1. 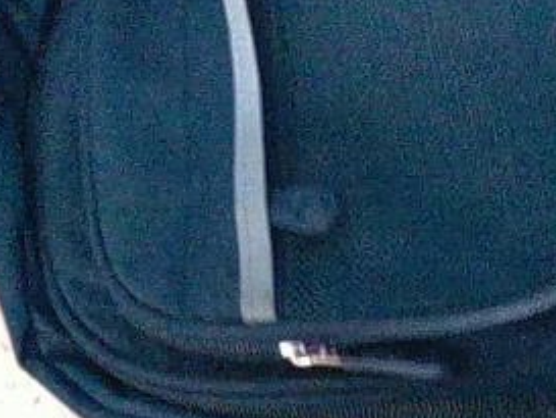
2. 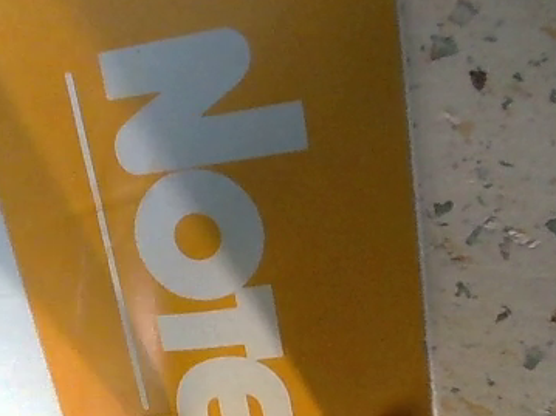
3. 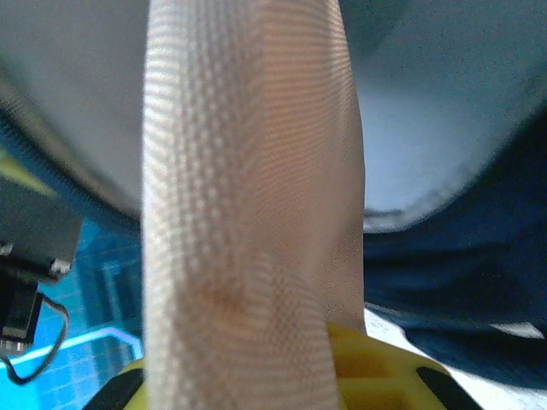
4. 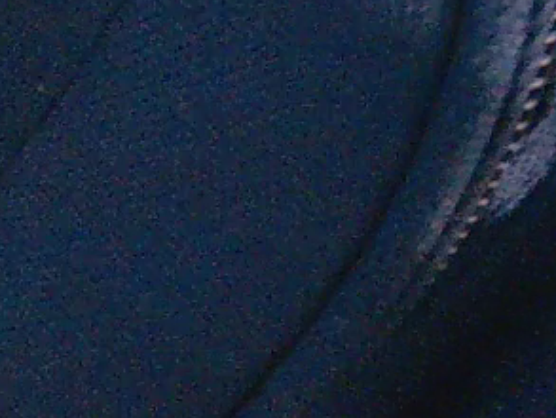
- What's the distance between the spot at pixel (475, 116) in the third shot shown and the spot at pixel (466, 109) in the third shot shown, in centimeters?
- 0.4 cm
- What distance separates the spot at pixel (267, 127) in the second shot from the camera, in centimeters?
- 7.7 cm
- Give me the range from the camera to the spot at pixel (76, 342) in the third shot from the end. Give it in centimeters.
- 9.1 cm
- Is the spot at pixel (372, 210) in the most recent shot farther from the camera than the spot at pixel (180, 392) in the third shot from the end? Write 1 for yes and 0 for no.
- 0
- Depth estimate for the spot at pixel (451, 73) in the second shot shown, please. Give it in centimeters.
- 7.2 cm
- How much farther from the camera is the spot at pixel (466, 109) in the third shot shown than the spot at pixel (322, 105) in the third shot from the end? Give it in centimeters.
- 4.1 cm
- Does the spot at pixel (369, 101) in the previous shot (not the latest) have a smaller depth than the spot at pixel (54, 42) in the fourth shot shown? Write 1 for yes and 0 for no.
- 0
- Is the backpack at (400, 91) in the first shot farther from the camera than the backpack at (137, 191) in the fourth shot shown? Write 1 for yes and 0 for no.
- 1
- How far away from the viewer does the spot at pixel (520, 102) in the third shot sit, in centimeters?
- 10.5 cm
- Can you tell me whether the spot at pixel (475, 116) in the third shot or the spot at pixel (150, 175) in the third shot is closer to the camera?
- The spot at pixel (150, 175) in the third shot
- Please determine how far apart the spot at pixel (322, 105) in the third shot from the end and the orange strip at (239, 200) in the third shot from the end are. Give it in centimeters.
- 1.7 cm
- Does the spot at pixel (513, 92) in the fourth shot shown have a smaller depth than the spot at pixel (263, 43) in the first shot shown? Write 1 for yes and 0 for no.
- 1
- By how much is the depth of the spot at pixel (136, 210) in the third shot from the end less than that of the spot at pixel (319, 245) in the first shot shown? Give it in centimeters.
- 13.3 cm
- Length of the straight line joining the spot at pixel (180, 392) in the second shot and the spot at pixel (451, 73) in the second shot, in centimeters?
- 5.9 cm
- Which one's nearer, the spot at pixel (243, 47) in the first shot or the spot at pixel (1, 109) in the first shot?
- The spot at pixel (243, 47) in the first shot
